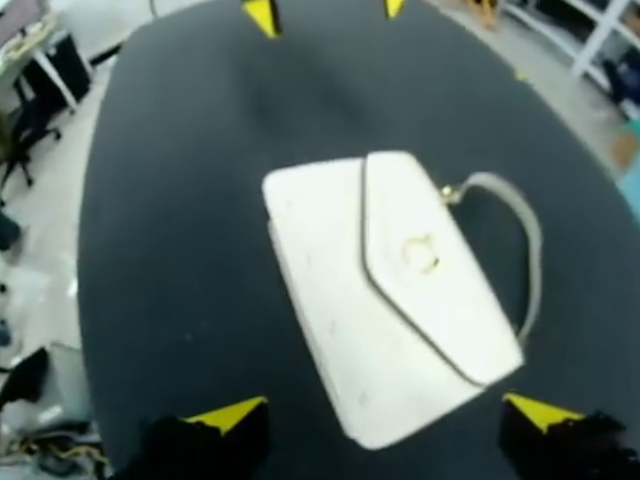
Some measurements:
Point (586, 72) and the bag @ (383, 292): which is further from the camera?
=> point (586, 72)
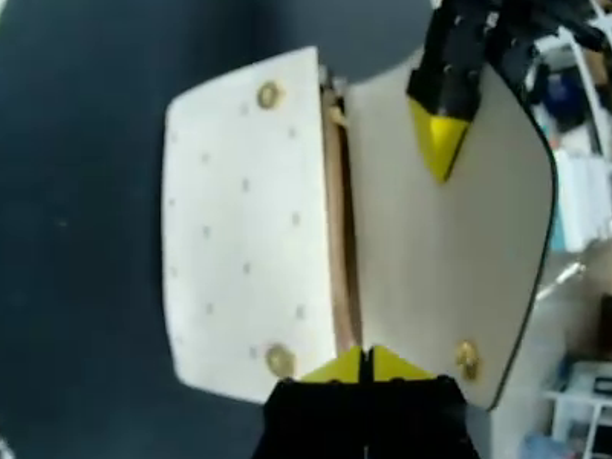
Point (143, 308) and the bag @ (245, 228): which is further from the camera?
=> point (143, 308)
